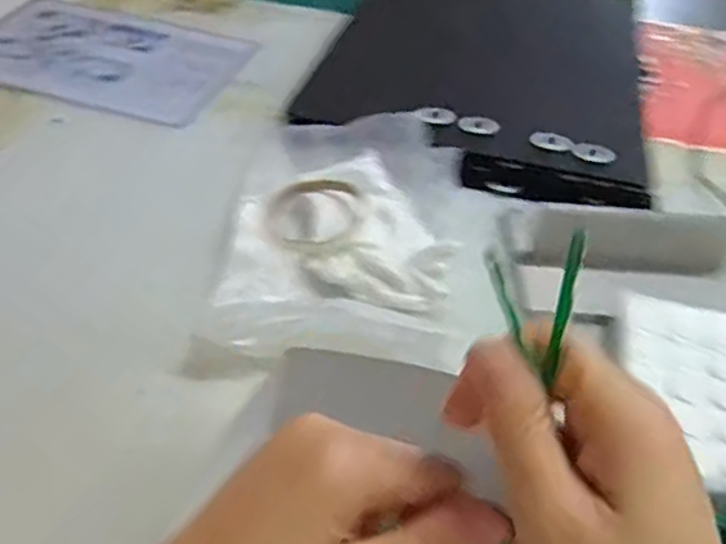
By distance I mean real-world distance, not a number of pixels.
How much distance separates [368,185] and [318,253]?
0.296 ft

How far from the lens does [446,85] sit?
0.905m

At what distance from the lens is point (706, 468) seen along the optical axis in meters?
0.480

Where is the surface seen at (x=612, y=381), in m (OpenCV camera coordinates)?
(0.075, 0.033, 0.231)

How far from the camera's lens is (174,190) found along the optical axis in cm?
67.0

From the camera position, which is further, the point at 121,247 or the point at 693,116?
the point at 693,116

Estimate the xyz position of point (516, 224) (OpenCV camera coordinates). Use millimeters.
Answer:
(138, -43, 689)

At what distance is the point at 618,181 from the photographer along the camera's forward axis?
71.8cm

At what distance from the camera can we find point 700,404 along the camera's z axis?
519 millimetres

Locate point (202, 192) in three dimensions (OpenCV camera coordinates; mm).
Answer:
(-142, -71, 676)

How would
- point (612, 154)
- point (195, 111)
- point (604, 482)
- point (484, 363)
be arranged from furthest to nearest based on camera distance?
point (195, 111), point (612, 154), point (484, 363), point (604, 482)

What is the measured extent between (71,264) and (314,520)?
0.447 meters

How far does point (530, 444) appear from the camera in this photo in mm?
236

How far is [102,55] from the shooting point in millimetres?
867

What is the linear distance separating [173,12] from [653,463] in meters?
0.964

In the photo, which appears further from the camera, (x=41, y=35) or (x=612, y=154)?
(x=41, y=35)

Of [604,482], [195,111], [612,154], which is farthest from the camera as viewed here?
[195,111]

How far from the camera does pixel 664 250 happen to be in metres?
0.645

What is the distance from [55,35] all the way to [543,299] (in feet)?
2.104

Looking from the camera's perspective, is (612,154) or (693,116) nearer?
(612,154)

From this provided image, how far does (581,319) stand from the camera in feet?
2.022

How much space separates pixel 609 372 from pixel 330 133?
509 millimetres

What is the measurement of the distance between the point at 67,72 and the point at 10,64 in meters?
0.061
